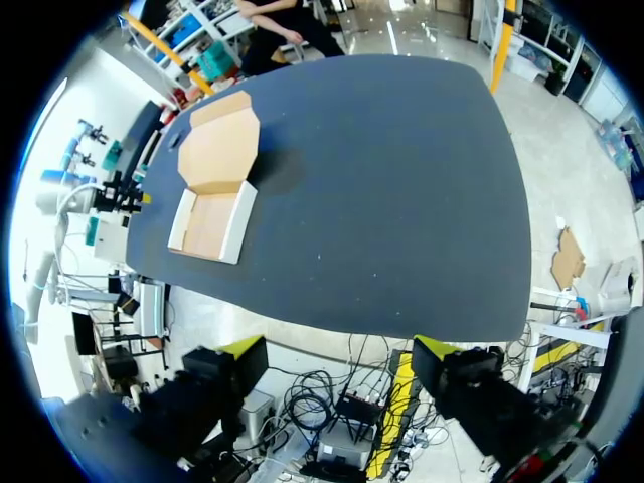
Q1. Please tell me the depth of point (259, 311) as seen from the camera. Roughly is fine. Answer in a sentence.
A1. Relative to the camera, point (259, 311) sits at a depth of 324 mm.

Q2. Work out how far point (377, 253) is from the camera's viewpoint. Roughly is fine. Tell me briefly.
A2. The photo places point (377, 253) at a depth of 294 mm.

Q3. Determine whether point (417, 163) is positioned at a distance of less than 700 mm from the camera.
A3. yep

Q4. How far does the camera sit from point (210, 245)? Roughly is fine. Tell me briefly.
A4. The photo places point (210, 245) at a depth of 371 mm.

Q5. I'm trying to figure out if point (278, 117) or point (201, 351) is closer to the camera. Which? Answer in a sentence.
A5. In the comparison between point (278, 117) and point (201, 351), the closer to the camera is point (201, 351).

